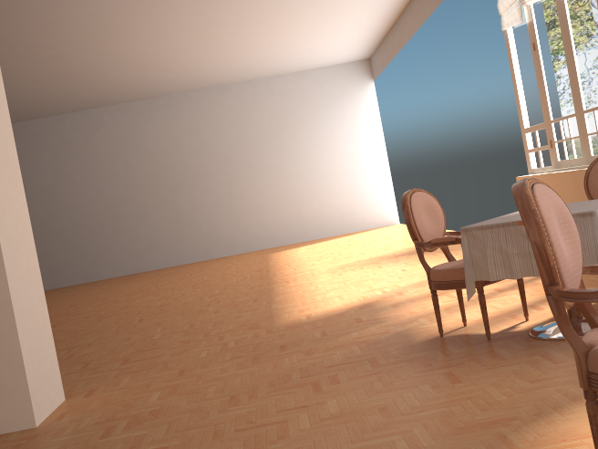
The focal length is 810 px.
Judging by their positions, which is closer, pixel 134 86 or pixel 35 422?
pixel 35 422

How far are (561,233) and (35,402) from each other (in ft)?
10.9

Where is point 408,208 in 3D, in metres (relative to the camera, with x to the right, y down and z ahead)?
(0.68, -0.10, 4.99)

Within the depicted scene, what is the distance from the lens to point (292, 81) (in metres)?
19.2

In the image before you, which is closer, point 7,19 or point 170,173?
point 7,19

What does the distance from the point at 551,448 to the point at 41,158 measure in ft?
58.3

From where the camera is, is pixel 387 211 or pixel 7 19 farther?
pixel 387 211

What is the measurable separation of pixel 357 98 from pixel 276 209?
328 cm

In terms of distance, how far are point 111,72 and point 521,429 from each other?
13.4 meters

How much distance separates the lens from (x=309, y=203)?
63.2ft

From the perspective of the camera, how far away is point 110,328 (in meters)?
8.81

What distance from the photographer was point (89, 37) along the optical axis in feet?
40.2

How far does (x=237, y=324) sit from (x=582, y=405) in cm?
441

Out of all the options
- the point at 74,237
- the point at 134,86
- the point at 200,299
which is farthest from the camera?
the point at 74,237

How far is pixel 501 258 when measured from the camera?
435 centimetres

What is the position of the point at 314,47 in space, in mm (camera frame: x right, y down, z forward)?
(327, -3616, 16576)

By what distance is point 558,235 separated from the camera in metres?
2.38

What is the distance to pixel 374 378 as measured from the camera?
425 centimetres

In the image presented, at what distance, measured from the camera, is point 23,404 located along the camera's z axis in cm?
456

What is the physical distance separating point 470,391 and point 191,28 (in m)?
10.3

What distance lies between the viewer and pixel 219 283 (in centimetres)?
1199

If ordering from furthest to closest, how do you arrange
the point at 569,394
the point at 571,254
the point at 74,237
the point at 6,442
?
the point at 74,237 → the point at 6,442 → the point at 569,394 → the point at 571,254

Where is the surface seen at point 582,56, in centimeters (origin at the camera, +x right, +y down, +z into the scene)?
(249, -148, 714)
